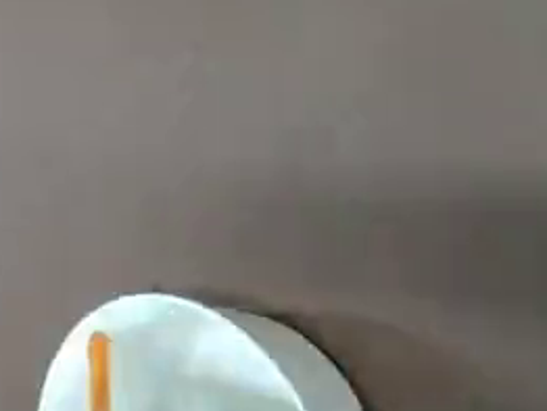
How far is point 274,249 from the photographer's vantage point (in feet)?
0.865

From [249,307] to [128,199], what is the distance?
66 mm

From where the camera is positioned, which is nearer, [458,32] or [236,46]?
[458,32]

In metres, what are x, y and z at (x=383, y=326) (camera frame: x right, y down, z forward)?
(0.031, 0.035, 0.243)

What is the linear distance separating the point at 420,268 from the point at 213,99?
3.56 inches

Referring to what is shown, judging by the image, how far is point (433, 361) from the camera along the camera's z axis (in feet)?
0.770

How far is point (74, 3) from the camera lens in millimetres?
314

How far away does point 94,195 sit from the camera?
1.017ft

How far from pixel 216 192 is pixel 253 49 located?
0.162 ft

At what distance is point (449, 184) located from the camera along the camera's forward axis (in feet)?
0.758

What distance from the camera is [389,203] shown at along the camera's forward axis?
0.241 m

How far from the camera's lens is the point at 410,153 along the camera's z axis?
0.777ft

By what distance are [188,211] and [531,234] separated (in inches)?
4.49

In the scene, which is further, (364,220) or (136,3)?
(136,3)

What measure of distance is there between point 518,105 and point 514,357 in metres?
0.065

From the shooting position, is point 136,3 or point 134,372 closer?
point 134,372

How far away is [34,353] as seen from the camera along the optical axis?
0.333m

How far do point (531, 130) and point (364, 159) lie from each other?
4.7 cm

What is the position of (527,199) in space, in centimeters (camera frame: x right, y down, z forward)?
(6.4, -0.1, 22.0)

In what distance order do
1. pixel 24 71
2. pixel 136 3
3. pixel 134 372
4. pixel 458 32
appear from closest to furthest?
pixel 458 32
pixel 134 372
pixel 136 3
pixel 24 71

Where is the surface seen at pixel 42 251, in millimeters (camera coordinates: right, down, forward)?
(-96, 19, 329)

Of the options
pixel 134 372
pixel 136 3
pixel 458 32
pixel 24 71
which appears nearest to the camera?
pixel 458 32

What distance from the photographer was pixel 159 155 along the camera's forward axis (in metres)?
0.291
